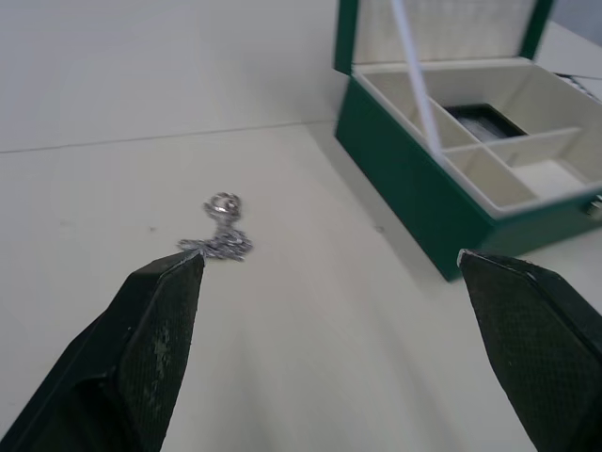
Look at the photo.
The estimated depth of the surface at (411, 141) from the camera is 0.236 m.
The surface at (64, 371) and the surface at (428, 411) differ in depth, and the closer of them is the surface at (64, 371).
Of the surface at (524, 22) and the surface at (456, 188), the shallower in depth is the surface at (456, 188).
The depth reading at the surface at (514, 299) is 0.077 m.
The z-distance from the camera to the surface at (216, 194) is 0.254 m.
